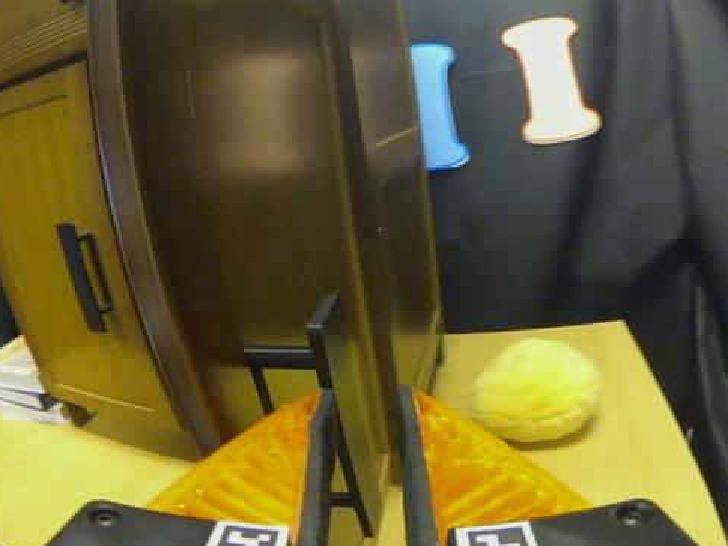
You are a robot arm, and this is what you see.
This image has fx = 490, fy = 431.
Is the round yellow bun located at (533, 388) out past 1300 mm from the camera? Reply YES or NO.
NO.
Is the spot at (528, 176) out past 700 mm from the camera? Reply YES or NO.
YES.
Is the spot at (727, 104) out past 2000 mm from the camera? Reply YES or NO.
NO.
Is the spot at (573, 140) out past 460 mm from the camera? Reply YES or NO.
YES.
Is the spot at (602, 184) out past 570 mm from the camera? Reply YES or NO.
YES.
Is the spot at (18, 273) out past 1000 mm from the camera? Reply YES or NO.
NO.
